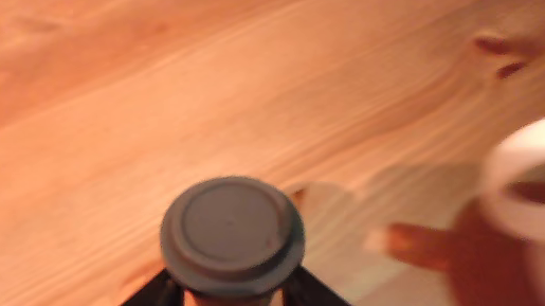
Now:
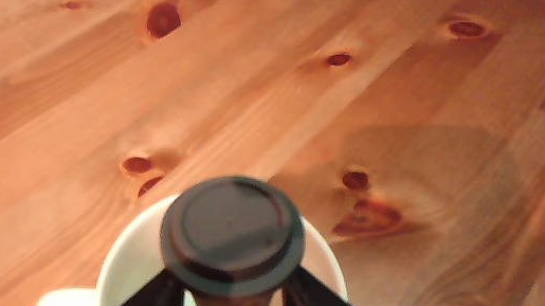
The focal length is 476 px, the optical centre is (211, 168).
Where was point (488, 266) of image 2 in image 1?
out of view
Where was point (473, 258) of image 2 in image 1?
out of view
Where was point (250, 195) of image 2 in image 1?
moved
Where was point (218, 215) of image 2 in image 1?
moved
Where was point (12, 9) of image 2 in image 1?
out of view
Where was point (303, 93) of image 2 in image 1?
out of view
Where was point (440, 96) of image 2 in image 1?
out of view
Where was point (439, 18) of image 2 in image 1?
out of view
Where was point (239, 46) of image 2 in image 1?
out of view
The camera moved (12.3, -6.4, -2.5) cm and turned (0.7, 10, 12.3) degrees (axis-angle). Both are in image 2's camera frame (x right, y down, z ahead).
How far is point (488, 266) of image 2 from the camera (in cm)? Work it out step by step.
Match in image 1: out of view, so can't triangulate
Depth ≈ 24.1 cm
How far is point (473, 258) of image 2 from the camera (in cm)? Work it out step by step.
Match in image 1: out of view, so can't triangulate
Depth ≈ 24.3 cm
